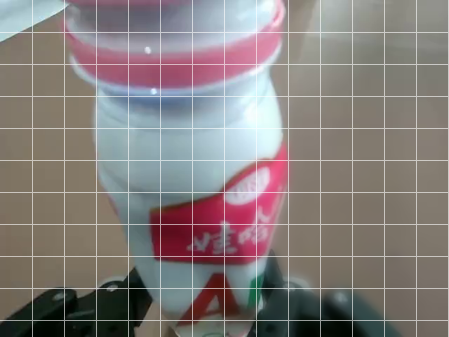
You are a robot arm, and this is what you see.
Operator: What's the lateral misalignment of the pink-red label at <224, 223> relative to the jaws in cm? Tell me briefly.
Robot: Roughly 0.9 centimeters right.
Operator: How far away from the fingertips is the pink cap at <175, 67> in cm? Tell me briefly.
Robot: Estimated at 13.0 centimeters.
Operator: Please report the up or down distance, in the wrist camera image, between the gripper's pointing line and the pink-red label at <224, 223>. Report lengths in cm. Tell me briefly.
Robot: Around 5.0 centimeters up, I think.
